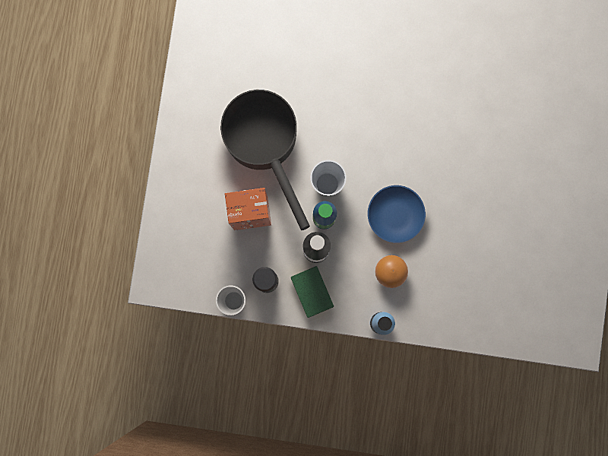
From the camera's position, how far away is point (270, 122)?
2253 mm

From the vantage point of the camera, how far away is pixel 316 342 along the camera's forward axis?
9.373 feet

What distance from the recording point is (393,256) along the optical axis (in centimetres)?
218.0

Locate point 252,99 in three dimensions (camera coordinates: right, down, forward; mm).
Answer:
(-118, -296, 2235)

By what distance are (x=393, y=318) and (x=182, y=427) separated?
3.110 ft

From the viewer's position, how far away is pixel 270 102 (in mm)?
2257

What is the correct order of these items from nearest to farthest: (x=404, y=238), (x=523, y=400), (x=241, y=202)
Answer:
(x=241, y=202), (x=404, y=238), (x=523, y=400)

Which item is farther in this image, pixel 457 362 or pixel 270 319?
pixel 457 362

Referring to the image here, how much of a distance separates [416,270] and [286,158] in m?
0.395

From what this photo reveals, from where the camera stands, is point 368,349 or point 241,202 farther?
point 368,349

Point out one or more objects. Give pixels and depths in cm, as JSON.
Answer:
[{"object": "box", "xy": [248, 209], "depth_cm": 206.4}, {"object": "pot", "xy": [263, 137], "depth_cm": 225.0}]

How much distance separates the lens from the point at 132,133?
2913 mm

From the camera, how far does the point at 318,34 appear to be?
2.276 meters

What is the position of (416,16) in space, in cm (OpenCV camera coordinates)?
(26.3, -49.6, 227.9)

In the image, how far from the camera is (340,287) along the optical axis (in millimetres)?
2223

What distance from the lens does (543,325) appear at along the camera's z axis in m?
2.214

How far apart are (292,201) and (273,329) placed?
2.685ft

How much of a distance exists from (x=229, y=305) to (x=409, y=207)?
46.7 cm
